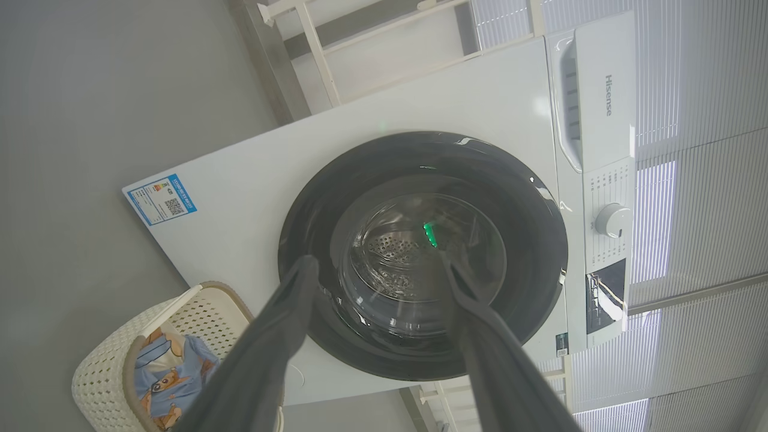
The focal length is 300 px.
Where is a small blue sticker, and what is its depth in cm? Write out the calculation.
Pixel: (161, 198)
Opposite edges: (154, 181), (169, 219)
Size in pixels = sqrt((169 - 154)^2 + (219 - 181)^2) = 41 px
Actual size ≈ 6.5 cm
Distance from the camera = focal length * actual size / size in pixels = 300 * 6.5 / 41 = 47.6 cm
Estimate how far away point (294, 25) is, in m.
1.052
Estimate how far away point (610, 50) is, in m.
0.362
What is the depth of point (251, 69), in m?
0.932
